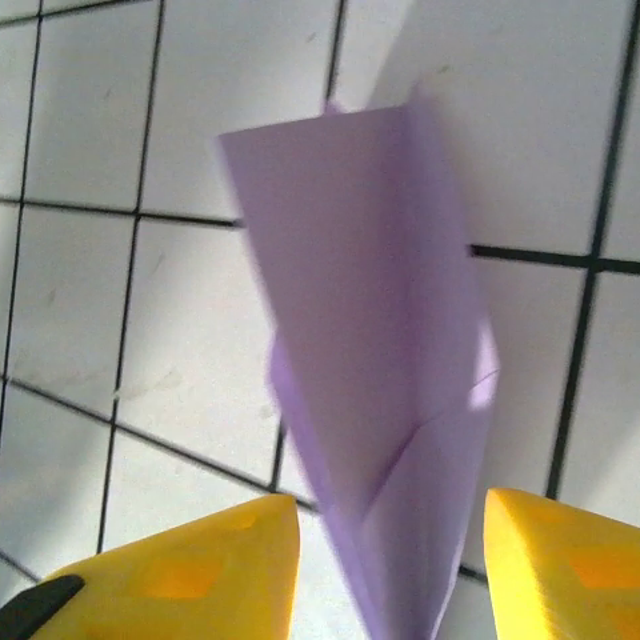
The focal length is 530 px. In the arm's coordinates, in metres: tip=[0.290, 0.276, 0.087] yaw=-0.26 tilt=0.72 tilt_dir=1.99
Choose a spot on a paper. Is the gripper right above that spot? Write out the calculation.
Paper: at (384, 367)
Where the gripper would land: (509, 452)
Error right in the picture ≈ -0.030 m
Error up in the picture ≈ 0.026 m
Picture right, in the arm's axes = (cos(yaw), sin(yaw)) = (cos(-0.26), sin(-0.26)) = (0.966, -0.257)
Picture up, in the arm's axes = (-sin(yaw), cos(yaw)) = (0.257, 0.966)
Move = error right × picture right + error up × picture up = -0.030 × (0.966, -0.257) + 0.026 × (0.257, 0.966) = (-0.022, 0.033) m
Target = tip + move = (0.290, 0.276) + (-0.022, 0.033) = (0.268, 0.309) m
Distance to move = √((-0.022)² + 0.033²) = 0.040 m
Lined up (within 0.02 m)? 0.040 ≥ 0.02, so no
